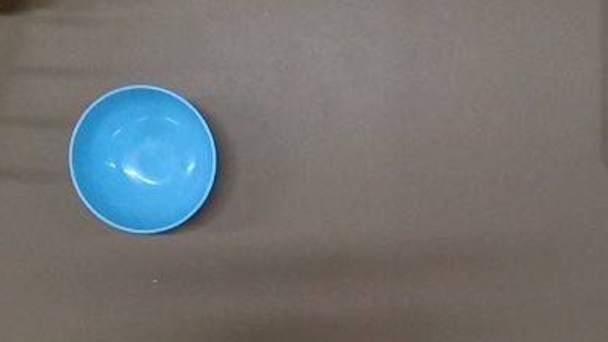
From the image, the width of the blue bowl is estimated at 13 cm.
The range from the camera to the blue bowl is 58 cm.
